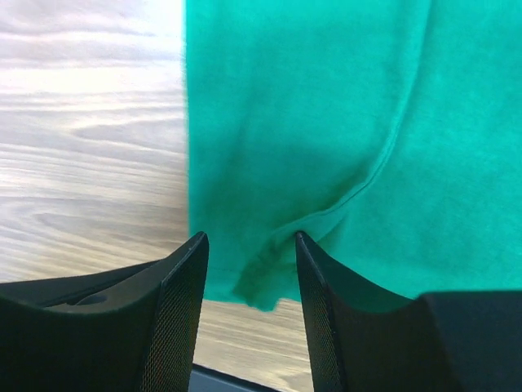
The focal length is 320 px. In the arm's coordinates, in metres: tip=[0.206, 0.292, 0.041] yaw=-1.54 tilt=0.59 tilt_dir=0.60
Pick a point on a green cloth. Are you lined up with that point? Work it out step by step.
Green cloth: at (352, 122)
Where the gripper would land: (266, 219)
Error right in the image: about 0.040 m
Error up in the image: about 0.052 m
Image right, in the arm's axes = (cos(yaw), sin(yaw)) = (cos(-1.54), sin(-1.54)) = (0.031, -1.000)
Image up, in the arm's axes = (-sin(yaw), cos(yaw)) = (1.000, 0.031)
Move = error right * image right + error up * image up = 0.040 * (0.031, -1.000) + 0.052 * (1.000, 0.031) = (0.053, -0.038) m
New position = tip + move = (0.206, 0.292) + (0.053, -0.038) = (0.259, 0.254) m
Length of the move = sqrt(0.053^2 + (-0.038)^2) = 0.065 m
Lined up (within 0.02 m)? 0.065 >= 0.02, so no
